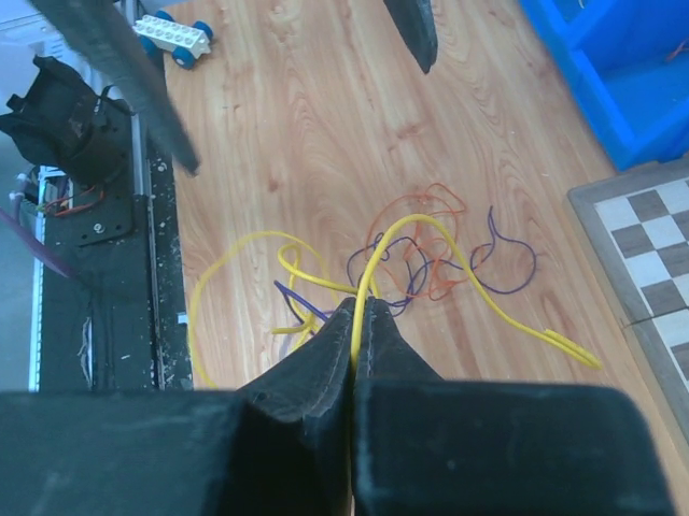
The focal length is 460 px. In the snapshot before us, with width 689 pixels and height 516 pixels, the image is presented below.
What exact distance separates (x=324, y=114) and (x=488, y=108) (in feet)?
0.642

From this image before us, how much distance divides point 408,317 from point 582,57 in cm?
33.2

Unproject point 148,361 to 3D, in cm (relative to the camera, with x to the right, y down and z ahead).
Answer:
(-19.8, 10.5, 48.2)

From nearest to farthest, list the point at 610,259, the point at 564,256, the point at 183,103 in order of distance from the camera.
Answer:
the point at 610,259 < the point at 564,256 < the point at 183,103

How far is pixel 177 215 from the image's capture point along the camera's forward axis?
54.8 cm

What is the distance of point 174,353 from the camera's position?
0.484 metres

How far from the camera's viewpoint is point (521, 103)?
1.721 ft

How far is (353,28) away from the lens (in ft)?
2.001

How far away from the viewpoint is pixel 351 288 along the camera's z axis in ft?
1.548

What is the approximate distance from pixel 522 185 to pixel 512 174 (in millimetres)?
16

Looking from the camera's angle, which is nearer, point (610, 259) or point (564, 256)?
point (610, 259)

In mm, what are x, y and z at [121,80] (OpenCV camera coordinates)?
(-64, -51, 136)

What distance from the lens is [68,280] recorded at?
527mm

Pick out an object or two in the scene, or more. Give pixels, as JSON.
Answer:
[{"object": "yellow cable", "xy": [364, 282]}]

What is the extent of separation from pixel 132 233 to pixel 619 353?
523 mm

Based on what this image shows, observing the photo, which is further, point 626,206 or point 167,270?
point 167,270

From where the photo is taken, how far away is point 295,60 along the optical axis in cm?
60.4

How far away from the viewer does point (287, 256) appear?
1.648 feet
